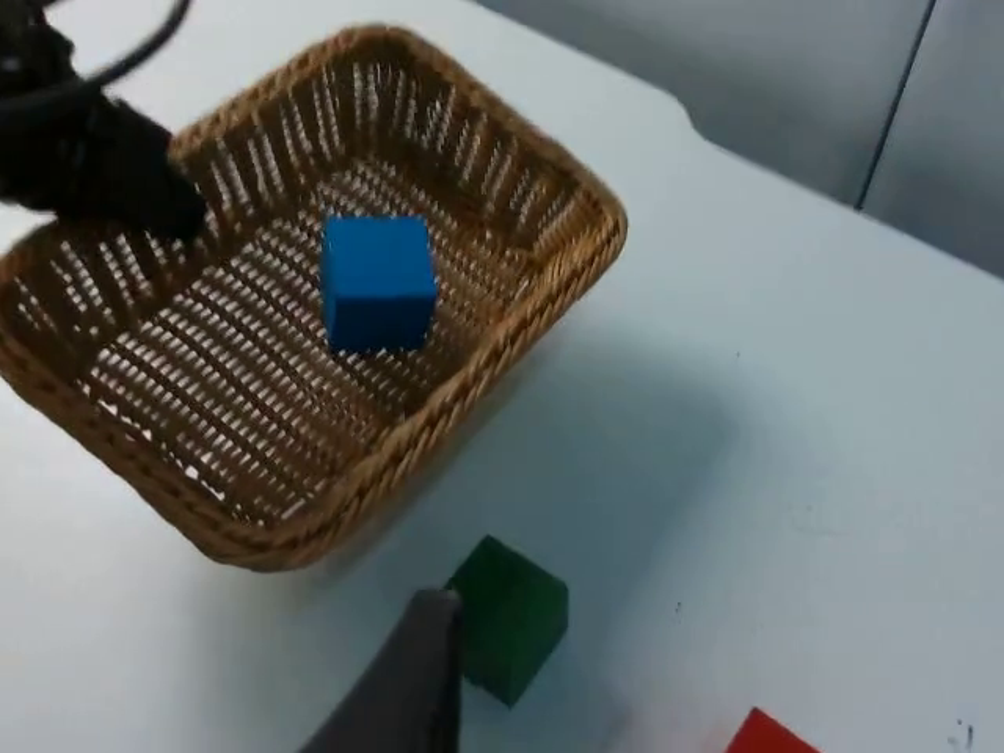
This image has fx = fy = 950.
[request] Compared with the left side of the image, does the right side show more or less of the basket located at 182,361?
[reply] less
[request] If this photo were rotated 180 degrees, would the basket located at 182,361 end up left of centre?
[reply] no
